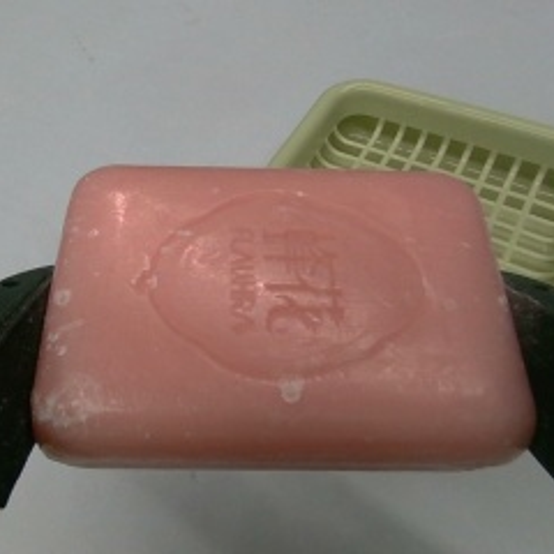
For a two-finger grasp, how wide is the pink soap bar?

That'd be about 1.9 inches.

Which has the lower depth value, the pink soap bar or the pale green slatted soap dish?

The pink soap bar is closer to the camera.

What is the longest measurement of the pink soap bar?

Around 2.8 inches, longest side.

